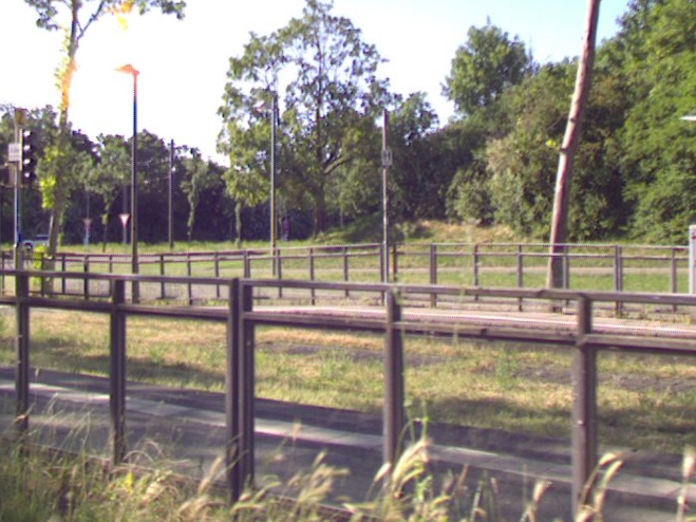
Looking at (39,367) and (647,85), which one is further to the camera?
(647,85)

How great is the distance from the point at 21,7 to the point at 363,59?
1109 inches

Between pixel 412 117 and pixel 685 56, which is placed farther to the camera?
pixel 412 117

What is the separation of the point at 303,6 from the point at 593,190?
17929 mm

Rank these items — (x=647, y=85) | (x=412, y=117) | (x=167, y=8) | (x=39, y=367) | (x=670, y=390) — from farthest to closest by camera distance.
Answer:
(x=412, y=117), (x=647, y=85), (x=167, y=8), (x=39, y=367), (x=670, y=390)

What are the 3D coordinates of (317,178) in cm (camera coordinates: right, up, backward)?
(-149, 368, -4835)

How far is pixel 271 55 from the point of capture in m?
50.3

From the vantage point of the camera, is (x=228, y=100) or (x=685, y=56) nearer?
(x=685, y=56)

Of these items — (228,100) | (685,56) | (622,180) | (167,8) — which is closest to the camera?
(167,8)

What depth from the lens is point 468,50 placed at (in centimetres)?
6299

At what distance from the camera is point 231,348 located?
13.4 meters

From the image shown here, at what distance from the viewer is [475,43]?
6223 centimetres

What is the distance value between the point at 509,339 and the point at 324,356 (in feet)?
7.49

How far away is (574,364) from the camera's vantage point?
11827 millimetres

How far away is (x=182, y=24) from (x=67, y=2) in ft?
9.38

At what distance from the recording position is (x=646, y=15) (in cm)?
5077

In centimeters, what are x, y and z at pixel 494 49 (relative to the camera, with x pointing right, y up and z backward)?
(843, 1200, -6230)

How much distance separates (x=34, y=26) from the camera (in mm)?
24882

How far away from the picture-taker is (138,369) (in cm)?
1096

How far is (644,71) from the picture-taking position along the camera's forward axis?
4863 cm

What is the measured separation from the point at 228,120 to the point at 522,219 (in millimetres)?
16855

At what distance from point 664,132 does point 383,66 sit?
59.0 feet

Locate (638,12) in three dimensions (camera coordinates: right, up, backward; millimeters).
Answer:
(13442, 11345, -50780)
